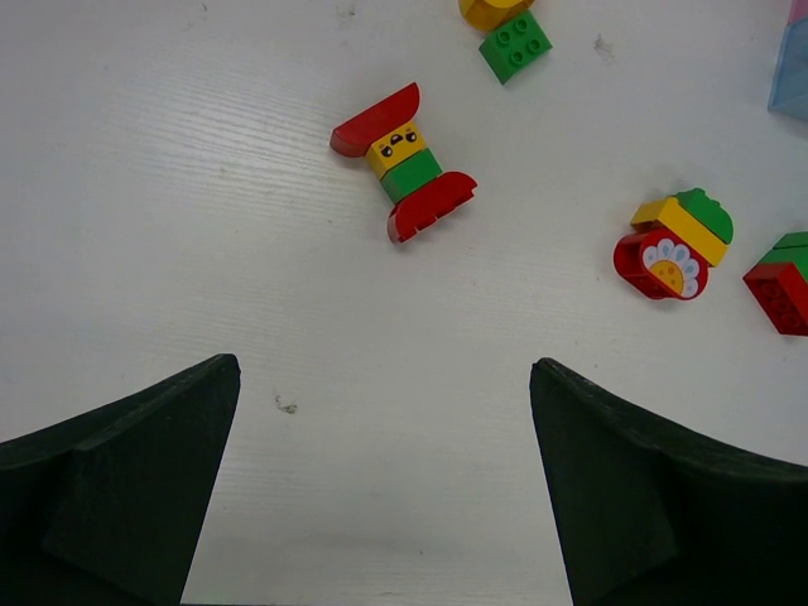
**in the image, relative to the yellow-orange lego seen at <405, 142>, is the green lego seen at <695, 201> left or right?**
right

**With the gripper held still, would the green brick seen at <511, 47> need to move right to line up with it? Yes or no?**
no

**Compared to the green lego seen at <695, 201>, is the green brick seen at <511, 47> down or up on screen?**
up

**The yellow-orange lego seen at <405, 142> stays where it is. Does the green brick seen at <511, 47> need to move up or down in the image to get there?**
down

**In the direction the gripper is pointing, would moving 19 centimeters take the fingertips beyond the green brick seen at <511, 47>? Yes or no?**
no

